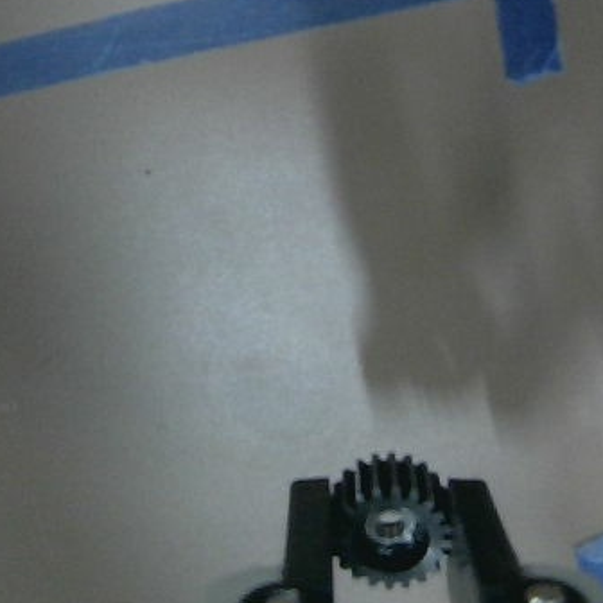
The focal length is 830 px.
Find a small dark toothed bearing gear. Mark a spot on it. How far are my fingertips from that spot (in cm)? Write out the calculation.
Where the fingertips would meet: at (388, 532), depth ≈ 16.0 cm
Small dark toothed bearing gear: at (392, 505), depth ≈ 14.5 cm
Ahead = object depth − fingertip depth = 14.5 − 16.0 = -1.5 cm
Right of the fingertips ≈ 0.0 cm
Down from the fingertips ≈ -1.0 cm
Total distance = √(ahead² + right² + down²) = √((-1.5)² + 0.0² + (-1.0)²) = 1.8 cm
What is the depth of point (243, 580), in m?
0.200
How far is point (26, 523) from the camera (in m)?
0.206
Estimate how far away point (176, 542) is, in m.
0.201
